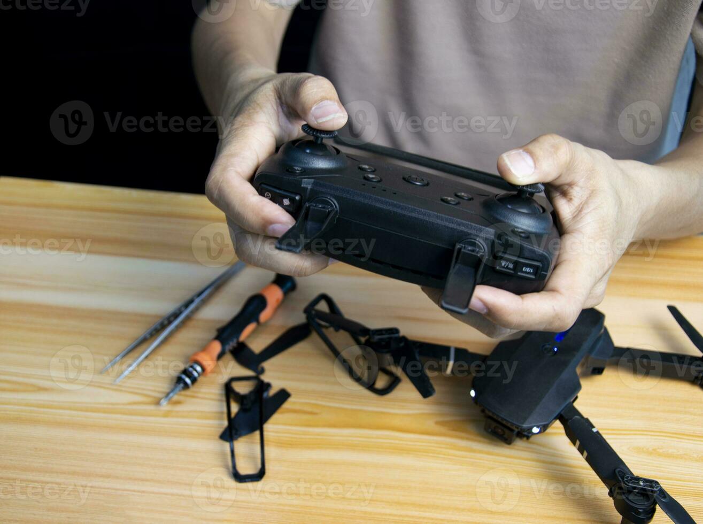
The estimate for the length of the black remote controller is 14 cm.
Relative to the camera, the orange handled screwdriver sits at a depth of 49 cm.
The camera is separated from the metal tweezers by 51 cm.
